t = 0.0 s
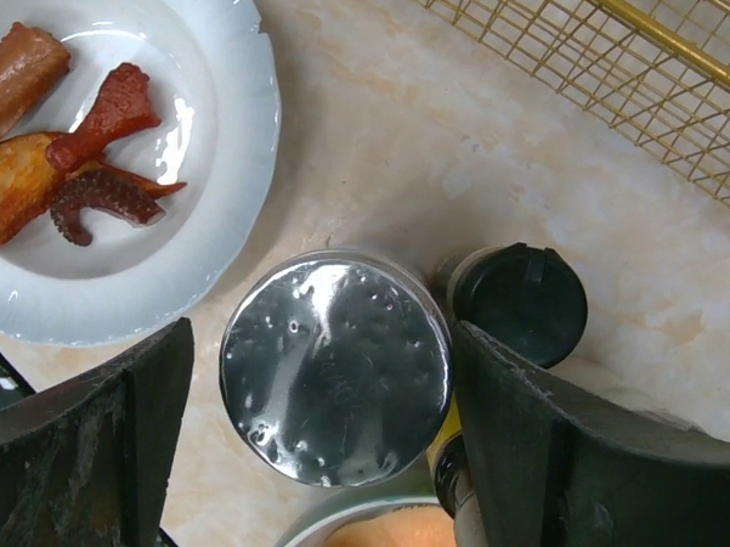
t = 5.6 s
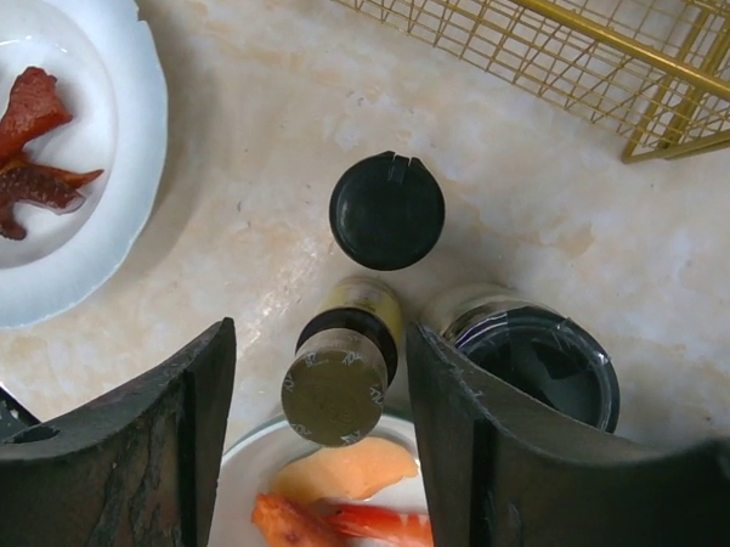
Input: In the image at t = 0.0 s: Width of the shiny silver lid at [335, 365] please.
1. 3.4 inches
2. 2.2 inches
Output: 2
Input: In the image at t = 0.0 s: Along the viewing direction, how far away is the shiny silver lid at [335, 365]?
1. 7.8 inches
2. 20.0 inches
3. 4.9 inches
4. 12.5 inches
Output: 3
